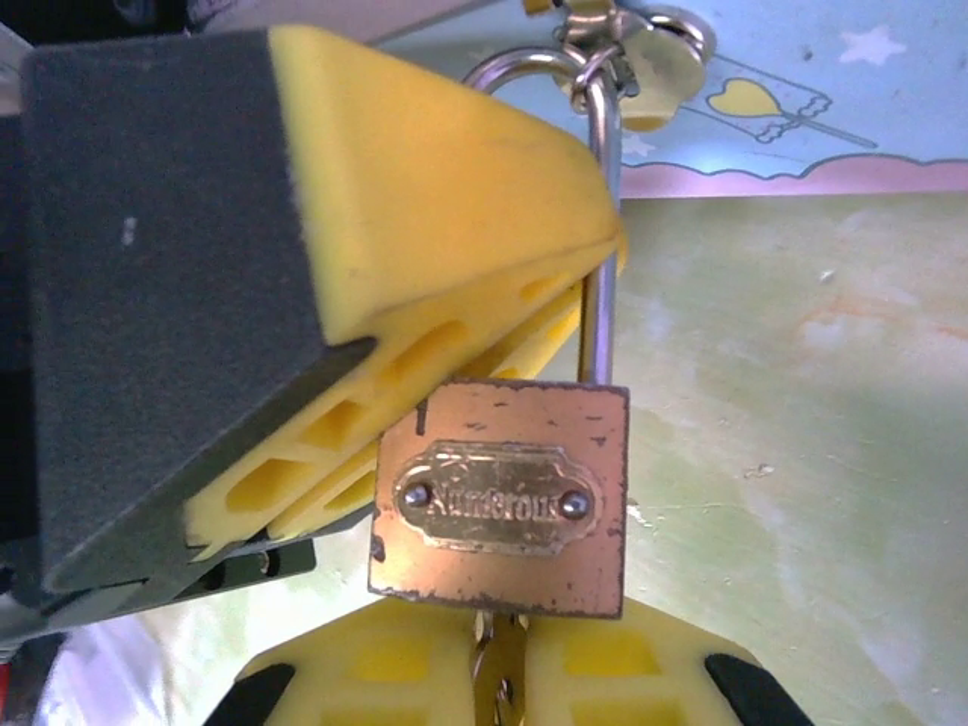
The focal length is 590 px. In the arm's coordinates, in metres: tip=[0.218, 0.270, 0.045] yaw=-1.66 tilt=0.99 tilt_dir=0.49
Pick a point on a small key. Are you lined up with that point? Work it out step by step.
Small key: pixel (499, 673)
Going straight down, the gripper lands at: (499, 594)
Gap right in the picture ~ 0.009 m
Gap up in the picture ~ -0.009 m
Picture right, in the arm's axes = (cos(yaw), sin(yaw)) = (cos(-1.66), sin(-1.66)) = (-0.089, -0.996)
Picture up, in the arm's axes = (-sin(yaw), cos(yaw)) = (0.996, -0.089)
Move = gap right * picture right + gap up * picture up = 0.009 * (-0.089, -0.996) + (-0.009) * (0.996, -0.089) = (-0.010, -0.008) m
New position = tip + move = (0.218, 0.270) + (-0.010, -0.008) = (0.208, 0.262) m
Length of the move = sqrt((-0.010)**2 + (-0.008)**2) = 0.013 m
Lined up (within 0.02 m)? 0.013 < 0.02, so yes
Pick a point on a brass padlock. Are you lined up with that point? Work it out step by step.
Brass padlock: pixel (499, 499)
Going straight down, the gripper lands at: (499, 594)
Gap right in the picture ~ 0.023 m
Gap up in the picture ~ 0.010 m
Picture right, in the arm's axes = (cos(yaw), sin(yaw)) = (cos(-1.66), sin(-1.66)) = (-0.089, -0.996)
Picture up, in the arm's axes = (-sin(yaw), cos(yaw)) = (0.996, -0.089)
Move = gap right * picture right + gap up * picture up = 0.023 * (-0.089, -0.996) + 0.010 * (0.996, -0.089) = (0.008, -0.024) m
New position = tip + move = (0.218, 0.270) + (0.008, -0.024) = (0.226, 0.246) m
Length of the move = sqrt(0.008**2 + (-0.024)**2) = 0.025 m
Lined up (within 0.02 m)? 0.025 >= 0.02, so no
